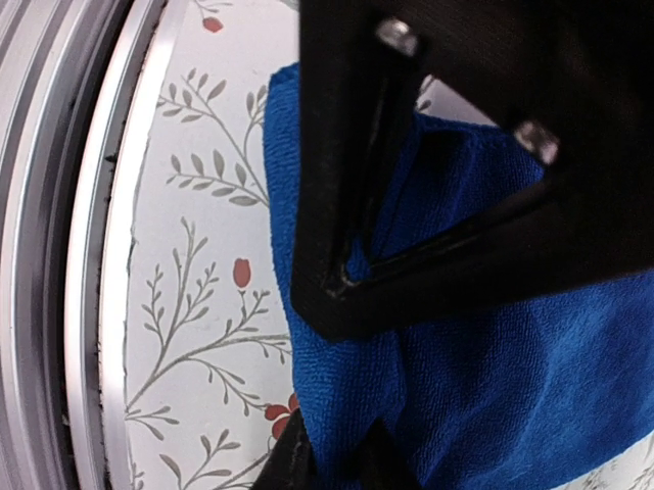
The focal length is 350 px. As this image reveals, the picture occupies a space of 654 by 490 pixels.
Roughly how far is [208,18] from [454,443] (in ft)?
0.564

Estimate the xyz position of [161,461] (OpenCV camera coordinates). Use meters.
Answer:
(-0.057, 0.076, 0.094)

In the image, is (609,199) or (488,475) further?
(488,475)

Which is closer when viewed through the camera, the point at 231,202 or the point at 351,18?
the point at 351,18

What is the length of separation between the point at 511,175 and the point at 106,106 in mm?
149

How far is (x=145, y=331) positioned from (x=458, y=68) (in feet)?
0.347

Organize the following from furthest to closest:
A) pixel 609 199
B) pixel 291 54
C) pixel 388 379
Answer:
pixel 291 54 → pixel 388 379 → pixel 609 199

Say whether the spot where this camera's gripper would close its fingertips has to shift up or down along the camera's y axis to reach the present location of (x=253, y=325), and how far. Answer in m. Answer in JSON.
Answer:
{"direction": "up", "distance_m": 0.028}

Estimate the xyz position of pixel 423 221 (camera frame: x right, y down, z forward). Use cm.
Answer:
(2.8, -0.6, 10.2)

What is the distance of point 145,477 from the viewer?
93 millimetres

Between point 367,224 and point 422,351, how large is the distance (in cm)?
5.2

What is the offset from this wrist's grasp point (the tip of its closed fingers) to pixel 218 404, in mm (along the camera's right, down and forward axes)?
(-36, -1, 4)

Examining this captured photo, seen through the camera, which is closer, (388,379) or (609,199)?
(609,199)

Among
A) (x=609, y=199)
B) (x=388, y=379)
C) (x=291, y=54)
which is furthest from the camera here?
(x=291, y=54)

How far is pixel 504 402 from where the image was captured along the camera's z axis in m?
0.101

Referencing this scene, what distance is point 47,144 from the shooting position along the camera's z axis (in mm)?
96

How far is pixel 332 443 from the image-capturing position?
72 millimetres

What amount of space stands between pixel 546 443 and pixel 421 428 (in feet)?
0.216

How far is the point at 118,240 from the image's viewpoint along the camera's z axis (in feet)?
0.312

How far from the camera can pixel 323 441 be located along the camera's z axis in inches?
2.85

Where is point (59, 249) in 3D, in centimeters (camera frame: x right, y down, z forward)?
(-10.4, 0.3, 10.7)

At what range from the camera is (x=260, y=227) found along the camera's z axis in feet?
0.334

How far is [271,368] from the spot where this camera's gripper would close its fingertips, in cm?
2.5

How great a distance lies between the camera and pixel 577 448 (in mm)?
111

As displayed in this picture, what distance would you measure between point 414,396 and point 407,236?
50mm

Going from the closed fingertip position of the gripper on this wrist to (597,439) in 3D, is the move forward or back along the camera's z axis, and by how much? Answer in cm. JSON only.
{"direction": "forward", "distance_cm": 1.8}

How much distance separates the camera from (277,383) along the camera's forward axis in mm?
100
